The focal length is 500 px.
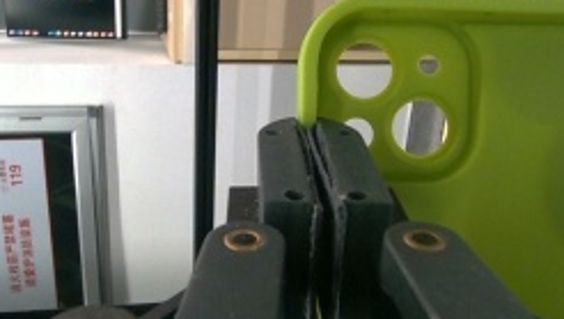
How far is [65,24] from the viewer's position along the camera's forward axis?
1.484 meters

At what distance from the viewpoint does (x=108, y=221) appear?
4.185ft

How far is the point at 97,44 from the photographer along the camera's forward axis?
56.24 inches

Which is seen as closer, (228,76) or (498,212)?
(498,212)

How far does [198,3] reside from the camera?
897mm

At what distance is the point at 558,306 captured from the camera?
110mm

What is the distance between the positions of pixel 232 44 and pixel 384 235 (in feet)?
4.012

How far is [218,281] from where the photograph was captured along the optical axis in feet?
0.209

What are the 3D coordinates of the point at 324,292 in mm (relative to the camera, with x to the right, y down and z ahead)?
(7, 22, 85)

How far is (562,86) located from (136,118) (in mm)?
1189

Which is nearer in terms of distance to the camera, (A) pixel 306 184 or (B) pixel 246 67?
(A) pixel 306 184

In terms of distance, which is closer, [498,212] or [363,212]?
[363,212]

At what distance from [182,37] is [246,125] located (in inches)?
11.02

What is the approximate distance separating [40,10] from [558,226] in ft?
5.371

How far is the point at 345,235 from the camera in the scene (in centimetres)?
7.8

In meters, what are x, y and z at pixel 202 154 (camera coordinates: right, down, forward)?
(-0.160, -0.010, 0.997)

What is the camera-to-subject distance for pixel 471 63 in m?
0.099

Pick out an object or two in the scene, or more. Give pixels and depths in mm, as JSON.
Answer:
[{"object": "green case", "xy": [560, 168], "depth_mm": 102}]
